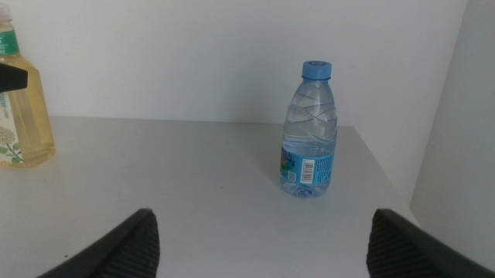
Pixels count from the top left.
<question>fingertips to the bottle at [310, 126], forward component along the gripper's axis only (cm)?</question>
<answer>around 28.4 cm</answer>
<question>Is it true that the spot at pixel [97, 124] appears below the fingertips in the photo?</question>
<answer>no</answer>
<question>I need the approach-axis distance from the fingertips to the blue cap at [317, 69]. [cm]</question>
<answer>around 28.5 cm</answer>
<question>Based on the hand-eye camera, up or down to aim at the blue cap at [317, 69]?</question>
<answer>up</answer>
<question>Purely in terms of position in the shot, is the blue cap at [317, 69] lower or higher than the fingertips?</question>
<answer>higher</answer>
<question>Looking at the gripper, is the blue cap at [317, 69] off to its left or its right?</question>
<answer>right</answer>
